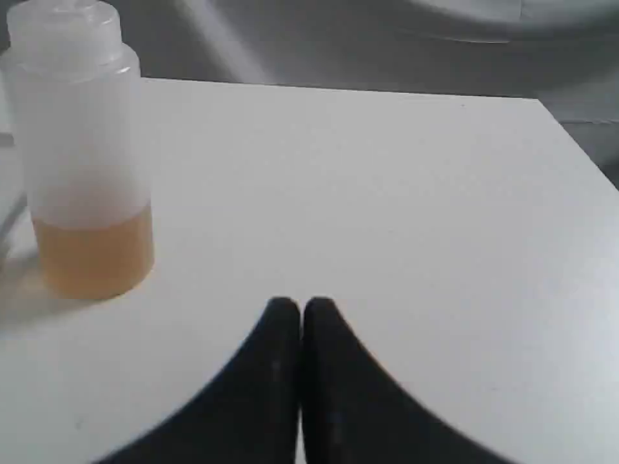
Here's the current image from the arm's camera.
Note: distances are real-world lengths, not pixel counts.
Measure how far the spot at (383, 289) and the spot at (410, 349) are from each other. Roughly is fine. 0.06 m or so.
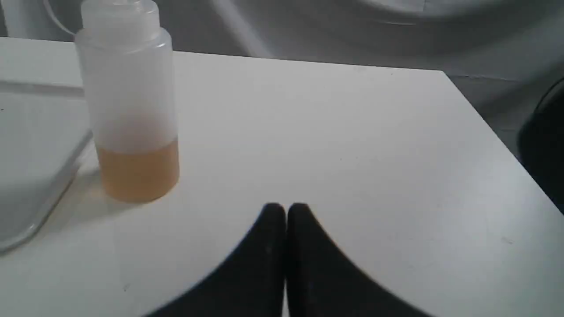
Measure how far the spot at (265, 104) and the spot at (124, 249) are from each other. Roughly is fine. 0.29 m or so.
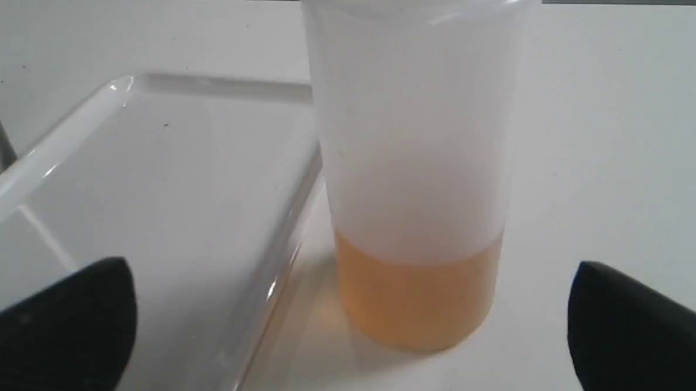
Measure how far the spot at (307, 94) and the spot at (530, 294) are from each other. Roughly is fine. 0.22 m or so.
